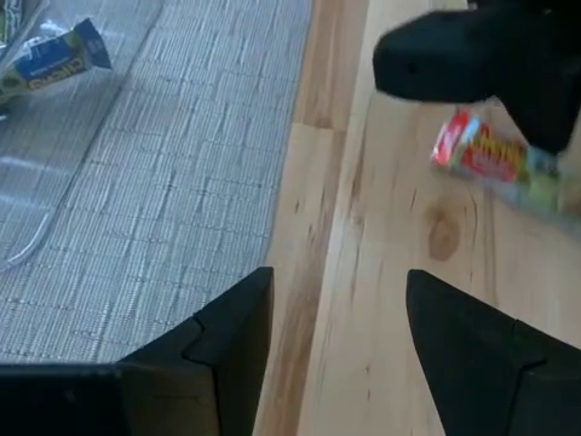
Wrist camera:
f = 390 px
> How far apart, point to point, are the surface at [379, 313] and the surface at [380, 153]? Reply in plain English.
It's about 10.0 cm.
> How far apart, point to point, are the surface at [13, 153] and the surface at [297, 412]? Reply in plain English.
It's about 22.7 cm.
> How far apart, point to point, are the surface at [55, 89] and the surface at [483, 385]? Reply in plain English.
It's about 29.7 cm.
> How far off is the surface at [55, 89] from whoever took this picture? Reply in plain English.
The camera is 26.6 cm from the surface at [55, 89].
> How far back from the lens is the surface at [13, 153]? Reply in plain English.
Close to 24.8 cm.
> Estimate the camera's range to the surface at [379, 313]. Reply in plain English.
Its depth is about 21.1 cm.
